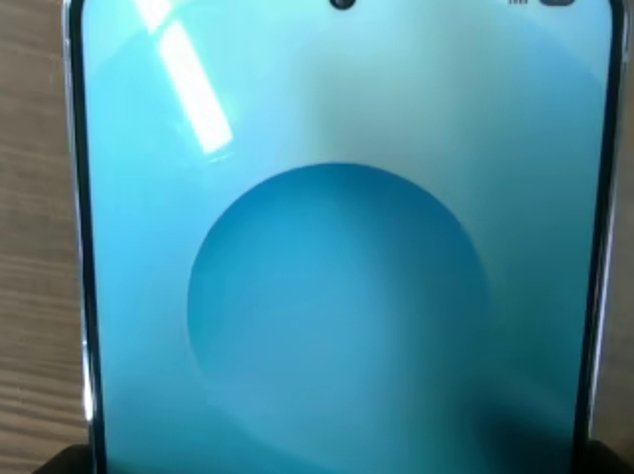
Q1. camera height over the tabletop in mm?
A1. 212 mm.

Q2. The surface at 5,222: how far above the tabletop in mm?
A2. 0 mm.

